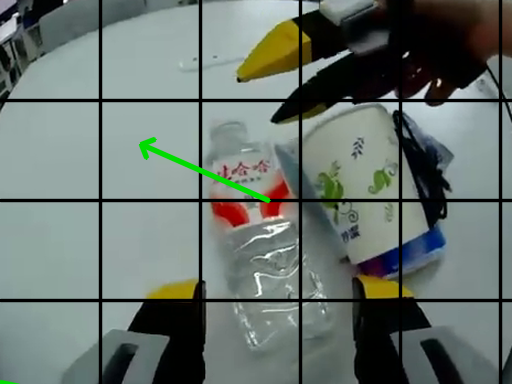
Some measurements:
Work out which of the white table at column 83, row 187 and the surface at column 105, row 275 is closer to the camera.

the surface at column 105, row 275

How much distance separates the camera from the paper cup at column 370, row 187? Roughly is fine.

about 110mm

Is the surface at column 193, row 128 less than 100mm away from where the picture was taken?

nope

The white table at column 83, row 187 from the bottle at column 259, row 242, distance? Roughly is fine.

about 186mm

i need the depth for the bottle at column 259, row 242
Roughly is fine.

about 115mm

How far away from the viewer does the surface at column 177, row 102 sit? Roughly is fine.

about 260mm

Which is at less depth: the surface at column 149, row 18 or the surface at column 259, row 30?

the surface at column 259, row 30

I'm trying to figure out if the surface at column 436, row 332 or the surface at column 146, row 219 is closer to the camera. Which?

the surface at column 436, row 332

